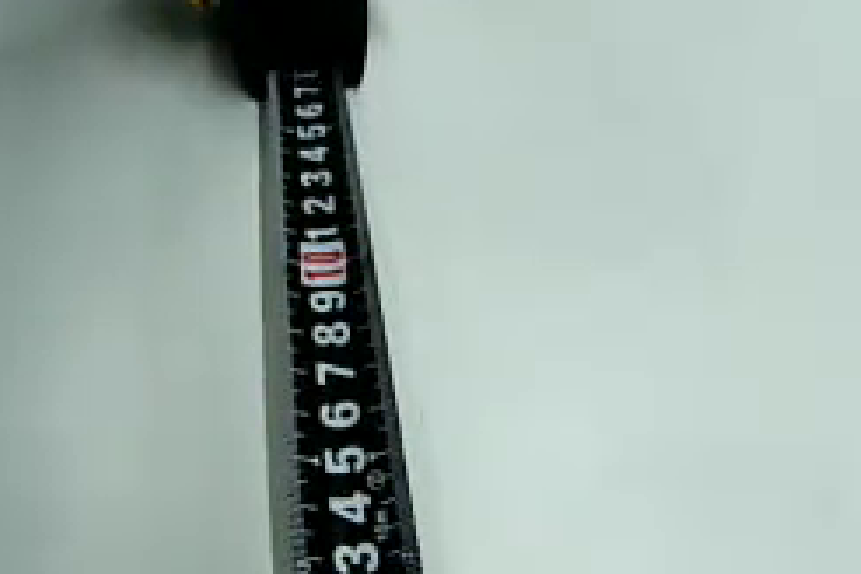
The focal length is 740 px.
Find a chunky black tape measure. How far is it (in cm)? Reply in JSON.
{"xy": [355, 561], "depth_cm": 13.0}
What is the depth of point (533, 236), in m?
0.192
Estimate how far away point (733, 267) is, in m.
0.185
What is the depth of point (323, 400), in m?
0.152
